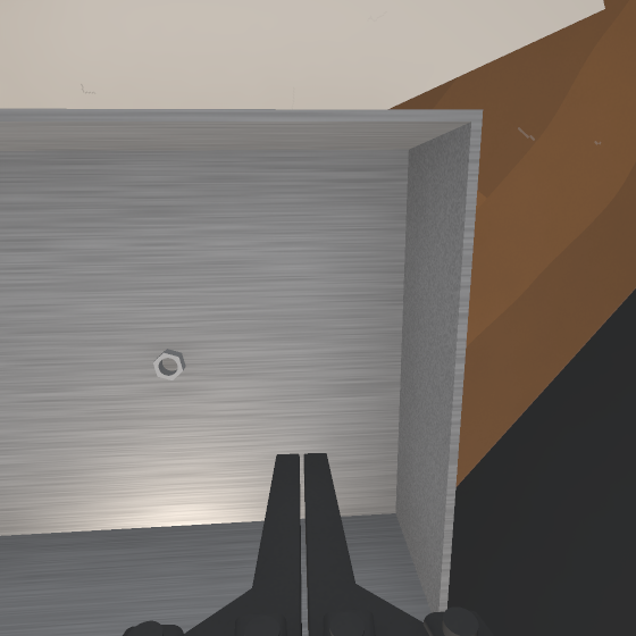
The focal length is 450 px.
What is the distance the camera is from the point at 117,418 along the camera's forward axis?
6.88 inches

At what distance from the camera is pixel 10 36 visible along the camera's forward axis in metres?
0.14

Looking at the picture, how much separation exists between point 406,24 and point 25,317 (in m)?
0.17

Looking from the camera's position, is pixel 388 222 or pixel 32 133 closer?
pixel 32 133

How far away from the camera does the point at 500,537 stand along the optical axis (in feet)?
1.43

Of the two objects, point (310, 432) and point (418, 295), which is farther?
point (310, 432)

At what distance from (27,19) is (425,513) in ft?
0.67

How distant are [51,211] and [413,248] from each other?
0.12 m

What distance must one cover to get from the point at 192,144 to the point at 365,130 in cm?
5.6

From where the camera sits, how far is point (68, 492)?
0.593ft

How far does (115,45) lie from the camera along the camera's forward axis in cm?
14.7

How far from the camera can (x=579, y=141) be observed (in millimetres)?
165

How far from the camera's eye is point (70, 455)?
0.18 metres

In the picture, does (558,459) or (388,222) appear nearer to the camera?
(388,222)

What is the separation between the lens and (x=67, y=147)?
14.2 cm

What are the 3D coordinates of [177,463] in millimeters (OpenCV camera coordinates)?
(-56, 58, 181)

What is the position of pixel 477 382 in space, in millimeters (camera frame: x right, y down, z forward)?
(65, 26, 185)
